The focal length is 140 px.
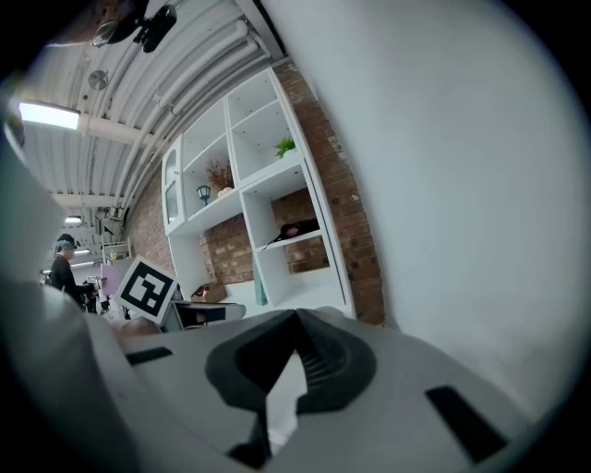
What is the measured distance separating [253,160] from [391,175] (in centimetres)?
63.3

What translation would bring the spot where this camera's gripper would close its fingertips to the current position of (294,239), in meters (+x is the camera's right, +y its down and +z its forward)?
(0.000, -0.041, 0.350)

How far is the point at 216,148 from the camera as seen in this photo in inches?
23.74

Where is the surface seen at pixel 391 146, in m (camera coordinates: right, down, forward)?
(0.208, -0.197, 0.240)

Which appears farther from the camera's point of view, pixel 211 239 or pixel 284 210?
pixel 211 239

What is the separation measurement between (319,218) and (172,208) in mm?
899

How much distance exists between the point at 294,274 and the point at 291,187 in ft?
1.429

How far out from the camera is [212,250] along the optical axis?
100.6 centimetres

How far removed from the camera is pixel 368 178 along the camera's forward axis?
46.4 cm

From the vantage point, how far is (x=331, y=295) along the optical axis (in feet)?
1.617

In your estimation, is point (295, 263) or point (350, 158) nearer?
point (350, 158)

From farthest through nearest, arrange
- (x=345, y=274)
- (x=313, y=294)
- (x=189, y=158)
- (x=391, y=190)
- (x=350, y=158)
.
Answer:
(x=189, y=158) → (x=350, y=158) → (x=313, y=294) → (x=345, y=274) → (x=391, y=190)

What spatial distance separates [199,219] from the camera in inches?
26.54

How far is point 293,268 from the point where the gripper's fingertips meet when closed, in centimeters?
70.5

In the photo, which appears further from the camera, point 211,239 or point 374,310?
point 211,239

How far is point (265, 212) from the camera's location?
0.647m

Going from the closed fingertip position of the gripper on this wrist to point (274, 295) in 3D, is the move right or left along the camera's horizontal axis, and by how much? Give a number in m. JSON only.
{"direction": "left", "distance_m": 0.080}

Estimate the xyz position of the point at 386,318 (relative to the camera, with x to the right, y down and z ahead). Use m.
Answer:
(0.508, 0.464, 0.639)

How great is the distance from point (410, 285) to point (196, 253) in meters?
1.220

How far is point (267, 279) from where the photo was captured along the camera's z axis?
1.710 ft

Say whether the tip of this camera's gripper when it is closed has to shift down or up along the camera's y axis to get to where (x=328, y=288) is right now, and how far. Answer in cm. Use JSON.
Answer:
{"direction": "down", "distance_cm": 16.7}

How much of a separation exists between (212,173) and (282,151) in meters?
0.410

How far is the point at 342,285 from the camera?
1.352ft

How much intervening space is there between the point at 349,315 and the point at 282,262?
1.279 feet

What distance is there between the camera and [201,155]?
1.997 feet

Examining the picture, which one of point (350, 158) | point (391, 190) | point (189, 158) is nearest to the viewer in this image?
point (391, 190)

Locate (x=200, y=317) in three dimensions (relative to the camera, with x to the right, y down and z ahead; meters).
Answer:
(-0.135, 0.115, 0.158)
